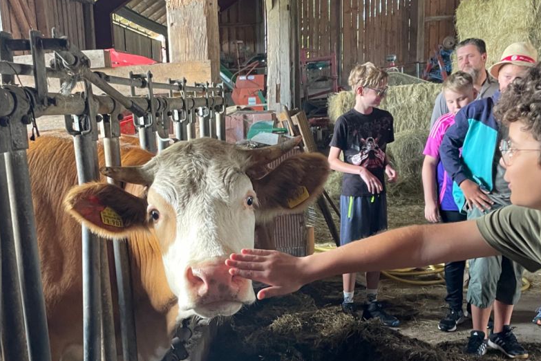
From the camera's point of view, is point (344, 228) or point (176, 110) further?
point (344, 228)

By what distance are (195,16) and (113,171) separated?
5.87 feet

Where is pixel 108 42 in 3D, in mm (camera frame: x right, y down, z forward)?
(-3398, -2897, 10191)

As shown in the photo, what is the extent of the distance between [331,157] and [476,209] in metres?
1.08

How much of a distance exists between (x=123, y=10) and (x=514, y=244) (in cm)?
1292

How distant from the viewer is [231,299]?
5.15 ft

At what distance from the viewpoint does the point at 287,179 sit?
7.19 ft

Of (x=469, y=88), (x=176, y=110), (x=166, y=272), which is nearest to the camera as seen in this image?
(x=166, y=272)

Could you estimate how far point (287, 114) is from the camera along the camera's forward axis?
19.4 ft

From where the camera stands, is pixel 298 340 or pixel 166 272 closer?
pixel 166 272

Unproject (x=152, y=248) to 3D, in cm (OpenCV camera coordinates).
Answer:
(-53, 31, 216)

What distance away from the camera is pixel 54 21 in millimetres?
8103

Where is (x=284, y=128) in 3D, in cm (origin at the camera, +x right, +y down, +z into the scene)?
(17, -65, 602)

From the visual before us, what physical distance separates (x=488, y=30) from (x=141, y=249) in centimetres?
915

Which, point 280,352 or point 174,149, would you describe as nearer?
point 174,149

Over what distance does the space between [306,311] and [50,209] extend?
217 cm

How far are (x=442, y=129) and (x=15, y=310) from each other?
3056 millimetres

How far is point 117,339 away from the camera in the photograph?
2.19 m

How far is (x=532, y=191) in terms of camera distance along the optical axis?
4.36 feet

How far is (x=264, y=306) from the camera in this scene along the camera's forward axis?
386 cm

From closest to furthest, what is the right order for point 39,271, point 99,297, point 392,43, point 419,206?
point 39,271, point 99,297, point 419,206, point 392,43

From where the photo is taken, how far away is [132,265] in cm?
223

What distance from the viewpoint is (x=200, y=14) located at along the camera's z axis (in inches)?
126
